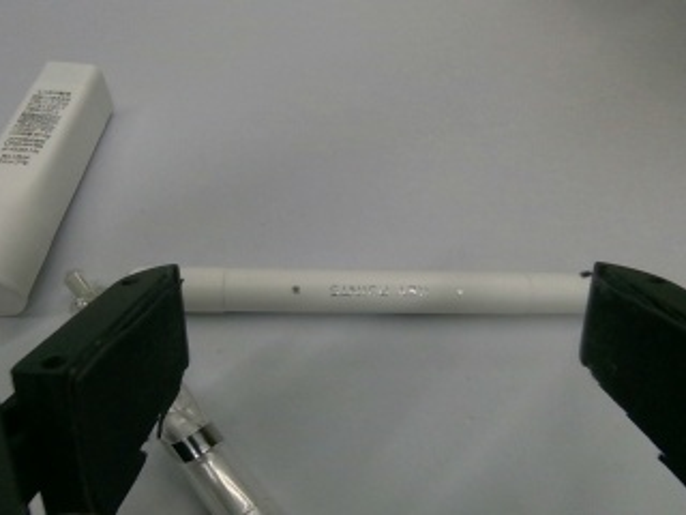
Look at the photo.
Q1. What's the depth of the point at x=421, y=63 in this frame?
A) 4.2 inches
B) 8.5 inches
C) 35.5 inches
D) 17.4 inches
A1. B) 8.5 inches

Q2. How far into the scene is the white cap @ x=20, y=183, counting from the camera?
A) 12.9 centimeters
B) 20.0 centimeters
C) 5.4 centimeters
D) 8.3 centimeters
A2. A) 12.9 centimeters

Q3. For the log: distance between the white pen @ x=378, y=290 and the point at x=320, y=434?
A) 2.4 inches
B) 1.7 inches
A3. B) 1.7 inches

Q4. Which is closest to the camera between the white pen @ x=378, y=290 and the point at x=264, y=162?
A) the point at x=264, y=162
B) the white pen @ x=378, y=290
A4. B) the white pen @ x=378, y=290

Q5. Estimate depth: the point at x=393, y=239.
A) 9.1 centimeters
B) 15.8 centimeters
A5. B) 15.8 centimeters

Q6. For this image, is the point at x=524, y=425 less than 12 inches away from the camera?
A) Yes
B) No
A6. A) Yes

